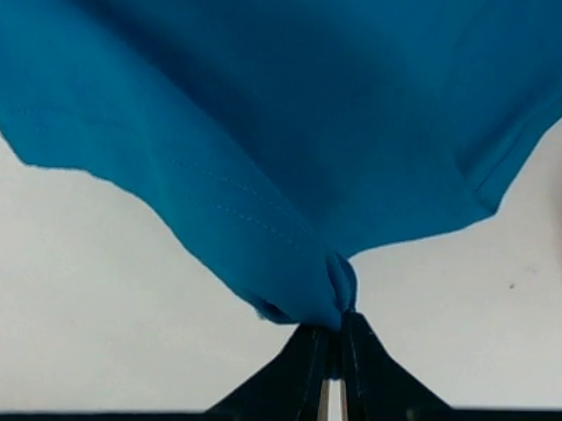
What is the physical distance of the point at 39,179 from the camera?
0.898 feet

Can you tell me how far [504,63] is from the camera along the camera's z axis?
254 millimetres

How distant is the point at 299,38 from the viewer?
0.796ft

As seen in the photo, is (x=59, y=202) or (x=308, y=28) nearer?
(x=308, y=28)

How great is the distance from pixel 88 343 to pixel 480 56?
0.27 m

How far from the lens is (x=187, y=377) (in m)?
0.36

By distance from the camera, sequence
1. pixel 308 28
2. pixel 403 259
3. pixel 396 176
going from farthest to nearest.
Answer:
pixel 403 259 > pixel 396 176 > pixel 308 28

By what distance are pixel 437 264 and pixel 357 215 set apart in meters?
0.07

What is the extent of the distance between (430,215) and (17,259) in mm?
220

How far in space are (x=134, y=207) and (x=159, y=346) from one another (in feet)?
0.34

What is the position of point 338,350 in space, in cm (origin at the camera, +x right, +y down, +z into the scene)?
(1.2, 2.8, 11.0)

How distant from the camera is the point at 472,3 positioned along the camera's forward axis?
237 millimetres

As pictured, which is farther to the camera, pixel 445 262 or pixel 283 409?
pixel 445 262

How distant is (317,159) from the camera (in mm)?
275

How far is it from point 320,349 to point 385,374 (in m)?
0.02

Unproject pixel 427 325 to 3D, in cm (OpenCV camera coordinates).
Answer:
(9.8, 7.7, 35.6)

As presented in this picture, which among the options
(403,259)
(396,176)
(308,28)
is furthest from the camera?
(403,259)

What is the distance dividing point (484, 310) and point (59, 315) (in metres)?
0.26

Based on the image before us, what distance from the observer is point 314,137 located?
0.881 feet

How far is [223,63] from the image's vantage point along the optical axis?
24.7cm

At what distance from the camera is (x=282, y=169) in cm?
27.5

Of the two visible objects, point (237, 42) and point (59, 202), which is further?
point (59, 202)

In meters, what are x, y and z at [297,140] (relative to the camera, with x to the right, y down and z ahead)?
(0.009, -0.034, 0.269)
